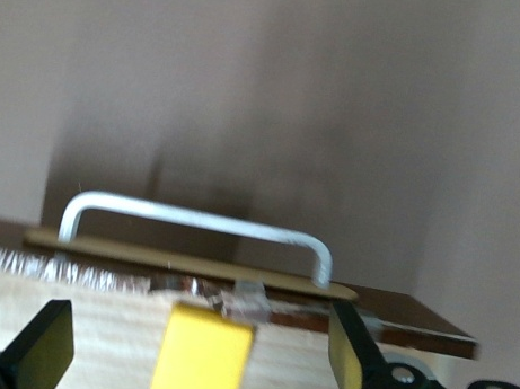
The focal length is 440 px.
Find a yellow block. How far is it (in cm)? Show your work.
Location: (203, 363)
Opposite edges: (160, 347), (244, 370)
Size in the image = sqrt((244 - 160)^2 + (370 - 347)^2) = 87 px
Real size: about 5.1 cm
Depth = focal length * real size / size in the image = 440 * 5.1 / 87 = 25.8 cm
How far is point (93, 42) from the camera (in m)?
0.39
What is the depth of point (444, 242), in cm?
41.9
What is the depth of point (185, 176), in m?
0.40
